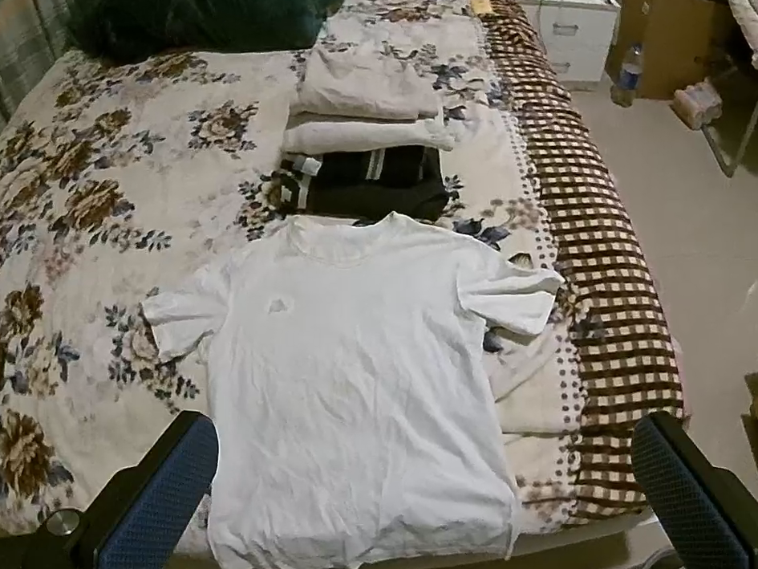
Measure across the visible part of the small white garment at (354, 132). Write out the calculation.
Actual size ≈ 26.9 cm
Edges: (284, 135), (447, 129)
Size in pixels = √((447 - 284)² + (135 - 129)²) = 163 px
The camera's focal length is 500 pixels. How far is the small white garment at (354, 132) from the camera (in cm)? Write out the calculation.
Distance from the camera = focal length · actual size / size in pixels = 500 · 26.9 / 163 = 82.5 cm
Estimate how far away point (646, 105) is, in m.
1.90
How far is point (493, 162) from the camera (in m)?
0.96
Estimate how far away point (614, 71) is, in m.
1.87
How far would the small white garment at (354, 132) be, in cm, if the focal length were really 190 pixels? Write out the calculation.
Distance from the camera = focal length · actual size / size in pixels = 190 · 26.9 / 163 = 31.4 cm
